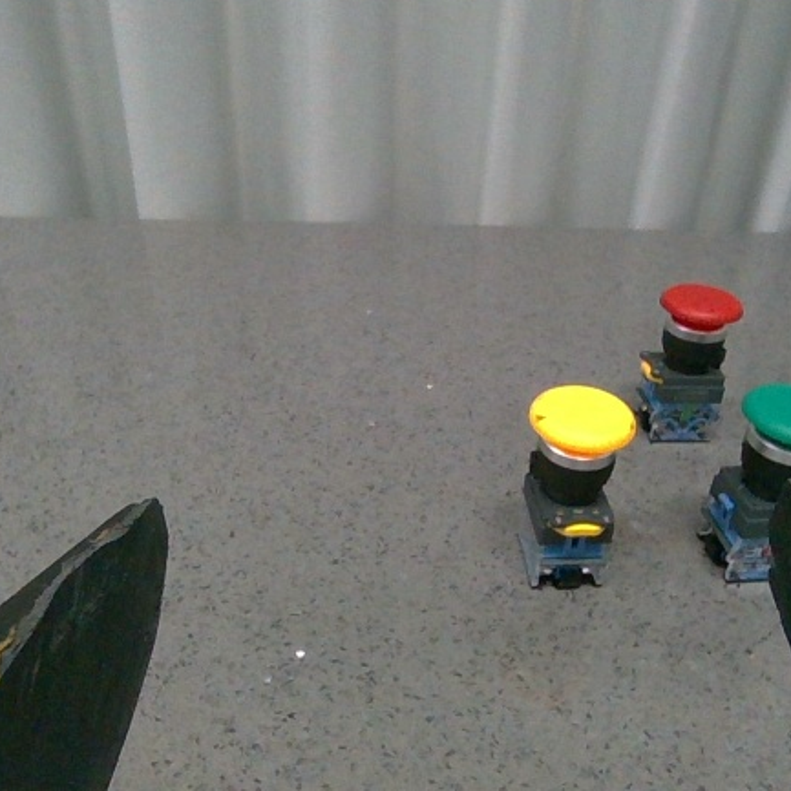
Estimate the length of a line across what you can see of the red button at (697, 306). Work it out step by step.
Physical size ≈ 3.8 cm
Opposite edges: (659, 301), (742, 314)
Apparent size = √((742 − 659)² + (314 − 301)²) = 84 px
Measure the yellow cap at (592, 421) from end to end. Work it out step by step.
Physical size ≈ 3.8 cm
Opposite edges: (530, 421), (634, 421)
Apparent size = 634 − 530 = 104 px
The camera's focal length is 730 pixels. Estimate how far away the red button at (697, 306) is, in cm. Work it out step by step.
Distance = focal length × physical size ÷ apparent size = 730 × 3.8 ÷ 84 = 33.0 cm
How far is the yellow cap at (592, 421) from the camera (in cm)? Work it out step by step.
Distance = focal length × physical size ÷ apparent size = 730 × 3.8 ÷ 104 = 26.7 cm
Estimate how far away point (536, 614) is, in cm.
28.3
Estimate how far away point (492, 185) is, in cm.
67.2
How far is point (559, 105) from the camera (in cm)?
64.5
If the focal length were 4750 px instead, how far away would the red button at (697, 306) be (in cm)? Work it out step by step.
Distance = focal length × physical size ÷ apparent size = 4750 × 3.8 ÷ 84 = 214.9 cm
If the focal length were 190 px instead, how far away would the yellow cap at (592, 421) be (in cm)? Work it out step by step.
Distance = focal length × physical size ÷ apparent size = 190 × 3.8 ÷ 104 = 6.9 cm
